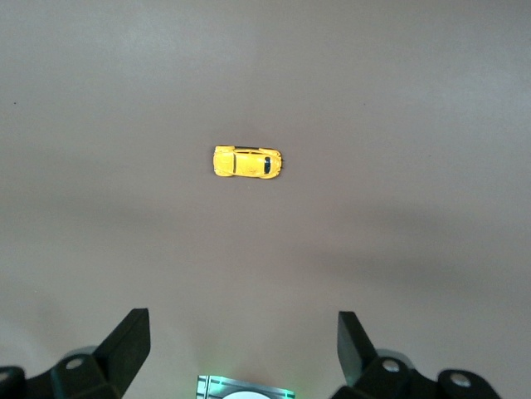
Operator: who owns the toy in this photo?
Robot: can't tell from the photo
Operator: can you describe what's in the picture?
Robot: a small toy car sits on a plain grayish surface, with the dark fingers of a gripper showing at the bottom.
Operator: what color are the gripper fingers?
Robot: the gripper fingers are black.
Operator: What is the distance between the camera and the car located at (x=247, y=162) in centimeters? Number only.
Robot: 48.3
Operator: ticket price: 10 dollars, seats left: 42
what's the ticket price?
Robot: 10 dollars
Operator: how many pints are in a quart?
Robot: there are 2 pints in a quart.
